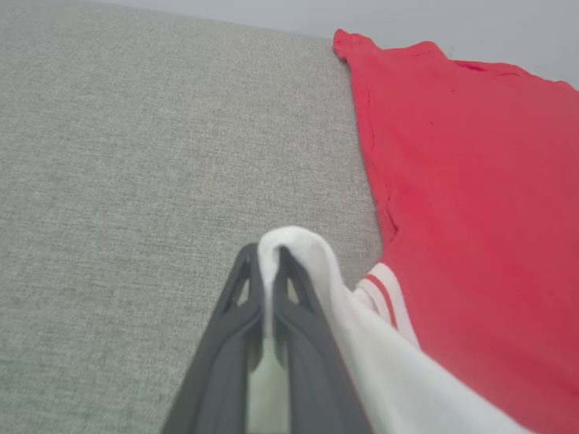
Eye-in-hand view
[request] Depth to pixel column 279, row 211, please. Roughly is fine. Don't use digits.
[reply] twenty centimetres
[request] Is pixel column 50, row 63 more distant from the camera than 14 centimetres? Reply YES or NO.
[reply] YES
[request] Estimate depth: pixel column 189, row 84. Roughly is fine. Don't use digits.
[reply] twenty-six centimetres
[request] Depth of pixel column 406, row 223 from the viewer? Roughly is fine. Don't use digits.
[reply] twenty centimetres
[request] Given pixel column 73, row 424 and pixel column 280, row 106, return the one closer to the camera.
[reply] pixel column 73, row 424
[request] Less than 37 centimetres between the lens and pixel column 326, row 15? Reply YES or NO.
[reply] NO
